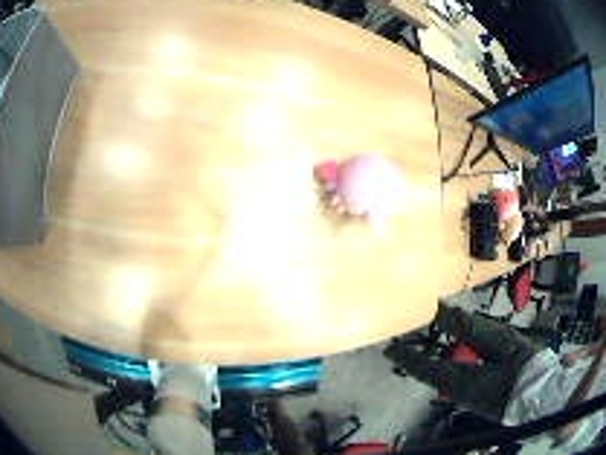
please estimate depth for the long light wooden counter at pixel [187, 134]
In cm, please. Looks like 29.8 centimeters.
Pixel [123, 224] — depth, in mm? It's roughly 279 millimeters from the lens.
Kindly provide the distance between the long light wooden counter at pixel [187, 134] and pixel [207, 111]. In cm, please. Estimated: 5.1 centimeters.
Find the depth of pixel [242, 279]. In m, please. 0.346 meters or so.
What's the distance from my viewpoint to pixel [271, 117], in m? 0.339 meters.
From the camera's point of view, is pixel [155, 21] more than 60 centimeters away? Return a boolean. False
